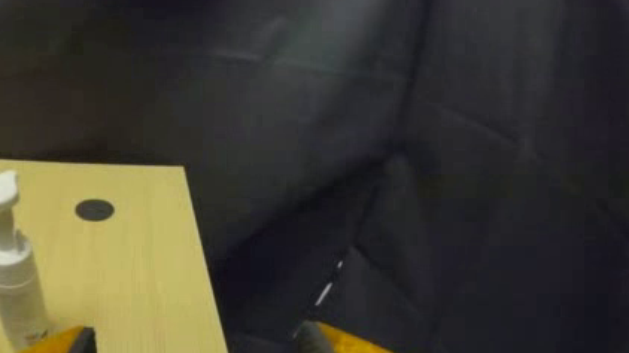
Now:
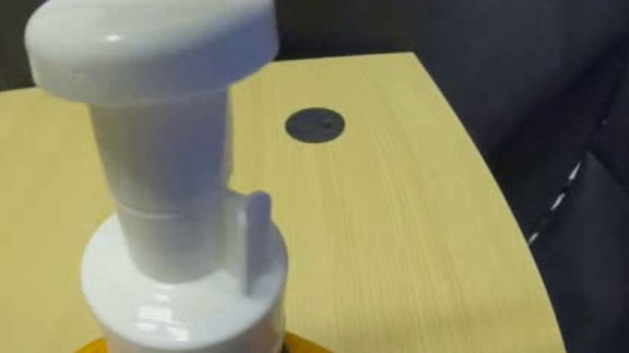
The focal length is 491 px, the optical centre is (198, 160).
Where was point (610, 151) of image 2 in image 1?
[370, 246]
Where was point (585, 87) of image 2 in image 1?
[335, 201]
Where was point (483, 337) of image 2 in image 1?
out of view
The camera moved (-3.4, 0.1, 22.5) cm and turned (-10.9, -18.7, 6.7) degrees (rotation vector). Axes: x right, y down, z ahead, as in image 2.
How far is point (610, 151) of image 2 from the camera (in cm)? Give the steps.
Match in image 1: (370, 246)
Lens distortion: too large to triangulate
Depth: about 58.8 cm
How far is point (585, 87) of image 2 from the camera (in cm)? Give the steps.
Match in image 1: (335, 201)
Lens distortion: too large to triangulate
Depth: about 56.5 cm
